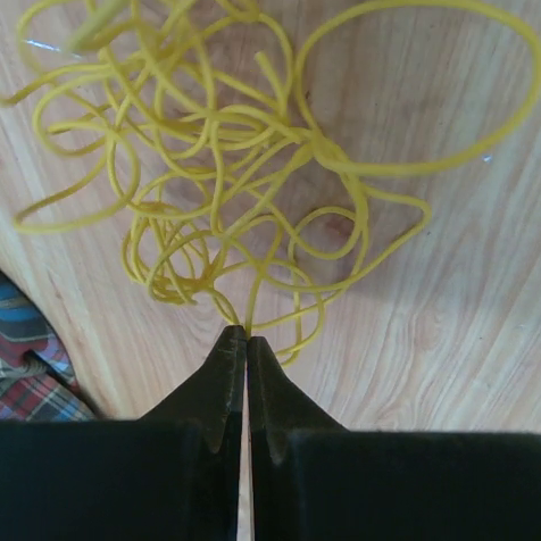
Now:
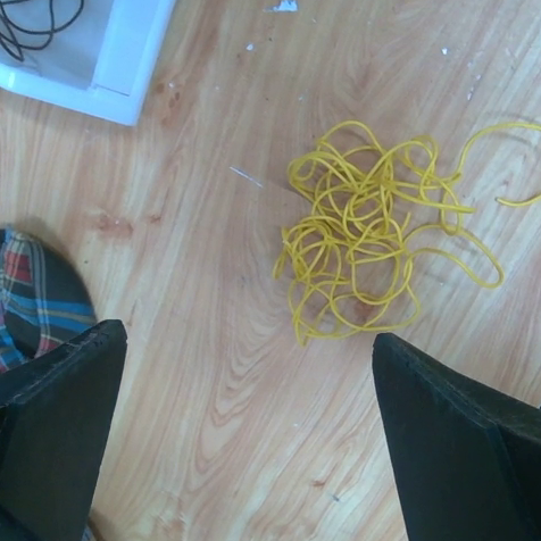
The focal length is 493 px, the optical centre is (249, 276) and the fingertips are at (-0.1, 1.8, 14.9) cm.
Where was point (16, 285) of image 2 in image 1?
out of view
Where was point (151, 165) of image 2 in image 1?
out of view
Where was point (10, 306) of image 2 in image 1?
out of view
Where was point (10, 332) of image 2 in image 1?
out of view
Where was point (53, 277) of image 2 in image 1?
out of view
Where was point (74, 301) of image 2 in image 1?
out of view
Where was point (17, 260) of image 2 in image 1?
out of view
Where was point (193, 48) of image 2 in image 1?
out of view
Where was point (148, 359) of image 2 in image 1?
[102, 333]
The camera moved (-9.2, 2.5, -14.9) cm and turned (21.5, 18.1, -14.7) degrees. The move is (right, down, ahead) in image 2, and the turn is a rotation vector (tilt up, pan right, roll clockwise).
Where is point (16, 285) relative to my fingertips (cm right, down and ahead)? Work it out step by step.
In image 1: out of view, so can't triangulate
Estimated depth ≈ 31.8 cm
Right of the camera ≈ -15.2 cm
Down from the camera ≈ 0.6 cm
Offset = (right, down, depth) − fingertips = (-15.2, 0.6, 31.8) − (-0.1, 1.8, 14.9) = (-15.1, -1.2, 16.9) cm
Between the fingers? no
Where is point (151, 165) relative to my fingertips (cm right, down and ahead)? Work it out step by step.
In image 1: out of view, so can't triangulate
Estimated depth ≈ 30.4 cm
Right of the camera = (x − centre x) × depth ÷ focal length = (151 − 249) × 30.4 ÷ 493 = -6.0 cm
Down from the camera = (y − centre y) × depth ÷ focal length = (165 − 276) × 30.4 ÷ 493 = -6.8 cm
Offset = (right, down, depth) − fingertips = (-6.0, -6.8, 30.4) − (-0.1, 1.8, 14.9) = (-5.9, -8.6, 15.5) cm
Between the fingers? no
